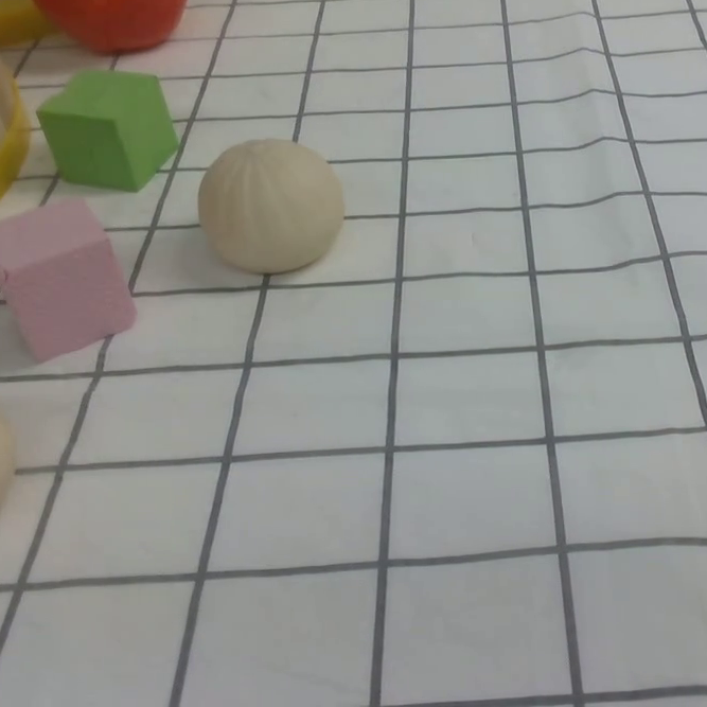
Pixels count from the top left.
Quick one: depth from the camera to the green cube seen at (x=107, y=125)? The depth is 37.1 cm.
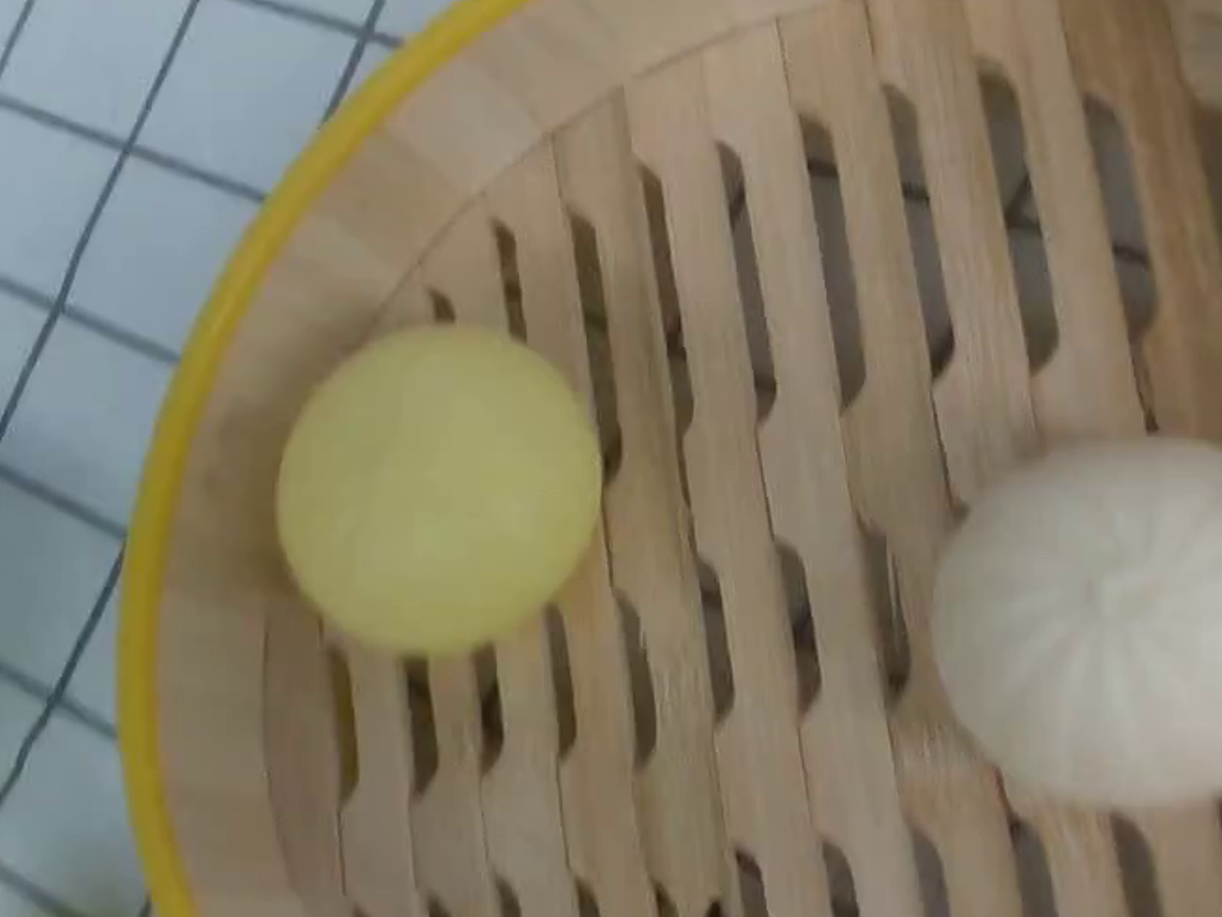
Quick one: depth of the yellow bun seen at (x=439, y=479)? The depth is 26.1 cm.
